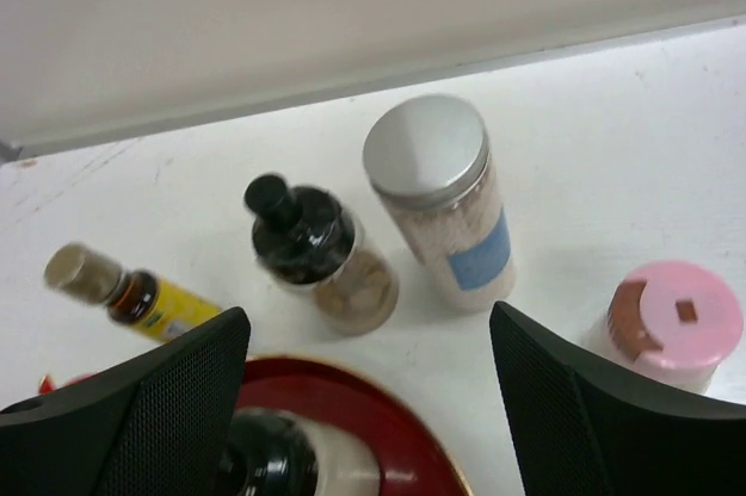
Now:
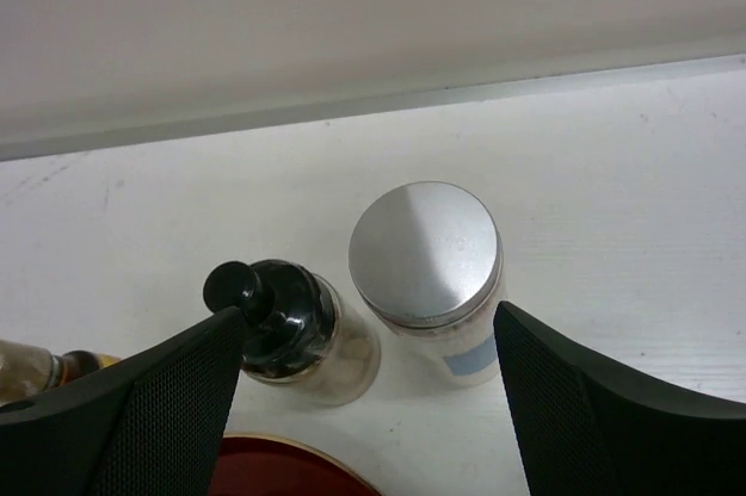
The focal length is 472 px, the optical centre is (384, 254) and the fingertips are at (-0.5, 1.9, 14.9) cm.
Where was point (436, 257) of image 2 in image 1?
[432, 145]
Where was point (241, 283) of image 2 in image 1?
[275, 192]
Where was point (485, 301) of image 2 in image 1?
[474, 183]
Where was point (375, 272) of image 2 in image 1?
[384, 160]
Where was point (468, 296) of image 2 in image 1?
[458, 174]
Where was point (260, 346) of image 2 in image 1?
[289, 252]
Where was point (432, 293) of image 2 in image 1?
[429, 171]
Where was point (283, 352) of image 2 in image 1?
[310, 255]
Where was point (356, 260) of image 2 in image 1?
[369, 157]
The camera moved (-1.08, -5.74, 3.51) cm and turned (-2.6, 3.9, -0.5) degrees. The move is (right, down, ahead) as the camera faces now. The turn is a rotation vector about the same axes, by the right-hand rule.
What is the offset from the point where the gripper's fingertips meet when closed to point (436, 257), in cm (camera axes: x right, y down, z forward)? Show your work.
Match in image 1: (432, 145)
Lens distortion: small
Without the rotation = (432, 145) rotated by (2.6, -3.9, 0.5) degrees = (401, 123)
Shift in y = 123 - 257 = -134 px
Pixels from centre = 123 - 254 = -131 px
Depth = (focal length · move down - pixels from centre · move ahead) / shift = (472 · (-5.74) - (-131) · 3.51) / (-134) = (-2709.28 - (-459.81)) / (-134) = -2249.47 / (-134) = 16.8 cm
Right of the camera = (x - centre x) · depth / focal length = (436 - 384) · 16.8 / 472 = 1.9 cm
Down from the camera = (y - centre y) · depth / focal length = (257 - 254) · 16.8 / 472 = 0.1 cm
From the fingertips = (right, down, depth) - fingertips = (1.9, 0.1, 16.8) - (-0.5, 1.9, 14.9) = (2.4, -1.8, 1.9) cm
Would closing now pinch that exact spot? no
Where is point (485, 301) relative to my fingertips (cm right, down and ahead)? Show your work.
Match in image 1: (474, 183)
Lens distortion: small
Without the rotation = (474, 183) rotated by (2.6, -3.9, 0.5) degrees = (442, 162)
Shift in y = 162 - 301 = -139 px
Pixels from centre = 162 - 254 = -92 px
Depth = (focal length · move down - pixels from centre · move ahead) / shift = (472 · (-5.74) - (-92) · 3.51) / (-139) = (-2709.28 - (-322.92)) / (-139) = -2386.36 / (-139) = 17.2 cm
Right of the camera = (x - centre x) · depth / focal length = (485 - 384) · 17.2 / 472 = 3.7 cm
Down from the camera = (y - centre y) · depth / focal length = (301 - 254) · 17.2 / 472 = 1.7 cm
From the fingertips = (right, down, depth) - fingertips = (3.7, 1.7, 17.2) - (-0.5, 1.9, 14.9) = (4.2, -0.2, 2.3) cm
Would closing now pinch that exact spot? no
